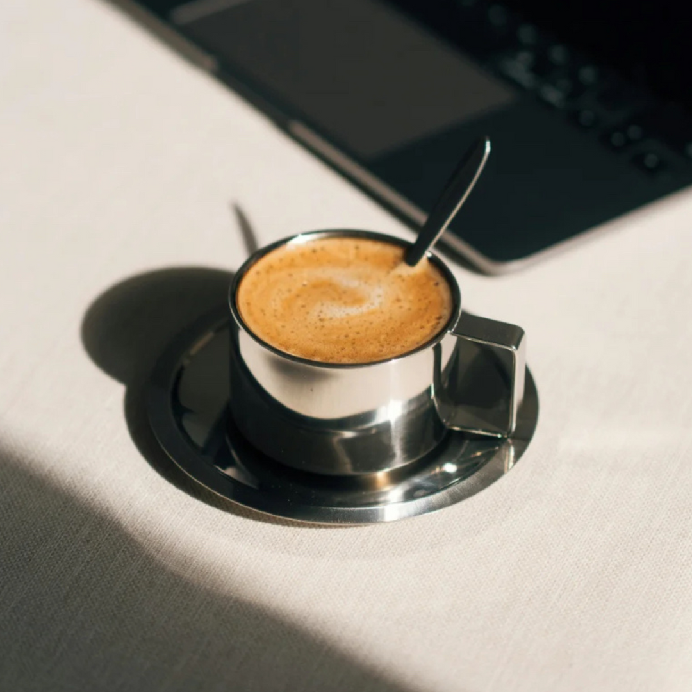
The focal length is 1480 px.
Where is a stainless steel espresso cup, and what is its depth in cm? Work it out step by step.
Location: (370, 391)
Opposite edges: (231, 400), (521, 379)
Size in pixels = √((521 - 231)² + (400 - 379)²) = 291 px
True size ≈ 9.2 cm
Distance from the camera = focal length × true size / size in pixels = 1480 × 9.2 / 291 = 46.8 cm
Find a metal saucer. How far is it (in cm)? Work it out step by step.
Location: (291, 490)
Opposite edges: (149, 409), (484, 487)
Size in pixels = √((484 - 149)² + (487 - 409)²) = 344 px
True size ≈ 11.2 cm
Distance from the camera = focal length × true size / size in pixels = 1480 × 11.2 / 344 = 48.2 cm
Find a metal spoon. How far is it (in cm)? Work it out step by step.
Location: (450, 199)
Opposite edges: (409, 266), (487, 138)
Size in pixels = √((487 - 409)² + (266 - 138)²) = 150 px
True size ≈ 5.1 cm
Distance from the camera = focal length × true size / size in pixels = 1480 × 5.1 / 150 = 50.3 cm
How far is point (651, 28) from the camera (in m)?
0.687
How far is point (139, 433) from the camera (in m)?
0.498
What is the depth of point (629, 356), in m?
0.536
